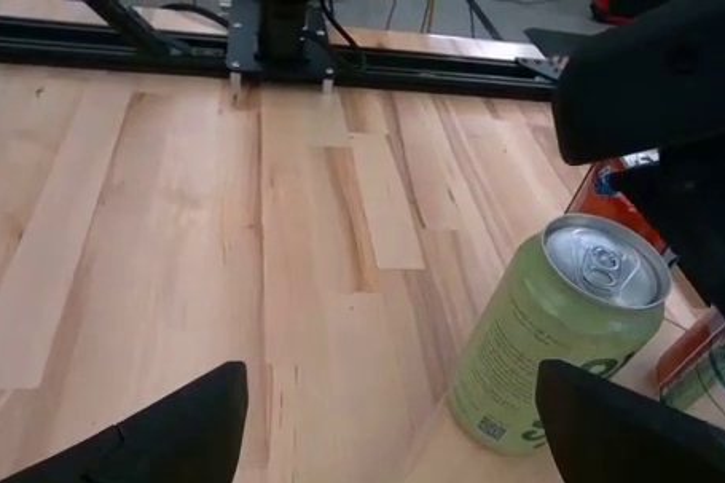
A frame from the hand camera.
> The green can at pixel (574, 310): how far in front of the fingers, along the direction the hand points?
Roughly 89 mm ahead of the tips.
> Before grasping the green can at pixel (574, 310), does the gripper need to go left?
nope
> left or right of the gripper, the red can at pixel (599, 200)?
I'm going with right.
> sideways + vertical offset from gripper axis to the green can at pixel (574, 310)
The gripper should go 76 mm right and 22 mm down.
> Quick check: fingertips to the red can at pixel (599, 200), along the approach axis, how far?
184 mm ahead.
